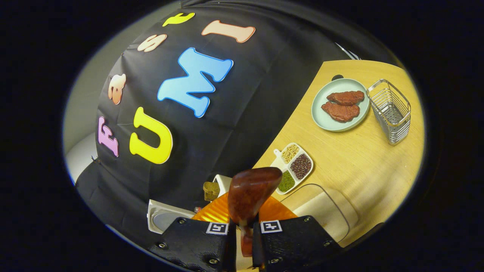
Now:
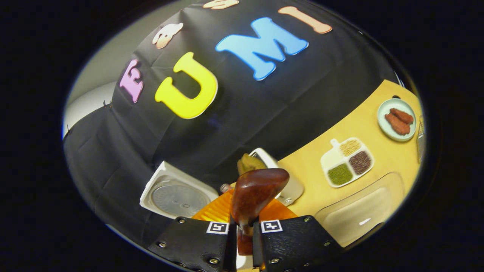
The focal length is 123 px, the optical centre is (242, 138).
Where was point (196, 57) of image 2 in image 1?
[146, 111]
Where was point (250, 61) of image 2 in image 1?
[187, 102]
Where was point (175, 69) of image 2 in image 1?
[135, 125]
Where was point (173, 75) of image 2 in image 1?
[136, 130]
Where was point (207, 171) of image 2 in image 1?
[195, 200]
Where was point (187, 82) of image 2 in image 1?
[148, 135]
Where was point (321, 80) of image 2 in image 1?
[255, 94]
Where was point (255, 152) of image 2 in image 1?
[215, 178]
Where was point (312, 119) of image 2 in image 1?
[260, 133]
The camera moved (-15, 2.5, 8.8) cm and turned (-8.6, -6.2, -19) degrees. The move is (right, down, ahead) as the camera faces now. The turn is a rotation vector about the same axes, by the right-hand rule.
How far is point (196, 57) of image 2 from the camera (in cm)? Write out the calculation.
Same point in image 1: (146, 111)
Lens distortion: too large to triangulate
Depth ≈ 40.8 cm
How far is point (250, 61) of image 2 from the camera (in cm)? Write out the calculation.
Same point in image 1: (187, 102)
Lens distortion: too large to triangulate
Depth ≈ 40.6 cm
